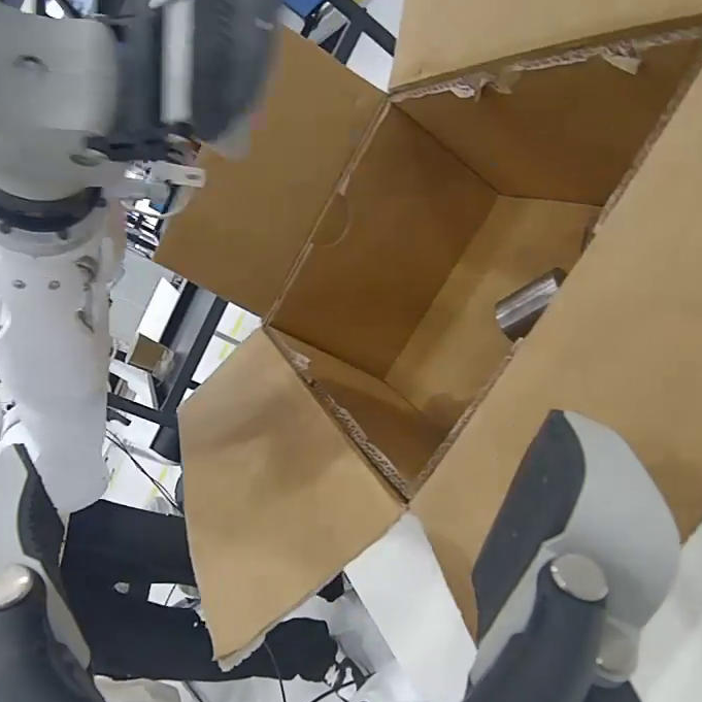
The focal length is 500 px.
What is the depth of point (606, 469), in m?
0.080
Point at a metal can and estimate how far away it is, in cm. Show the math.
Location: (527, 303)
Edges: (500, 330), (561, 269)
Apparent span = √((561 − 500)² + (330 − 269)²) = 86 px
Actual span ≈ 6.2 cm
Depth = focal length × actual span ÷ apparent span = 500 × 6.2 ÷ 86 = 36.0 cm
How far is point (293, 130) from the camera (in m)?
0.435
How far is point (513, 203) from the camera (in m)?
0.475
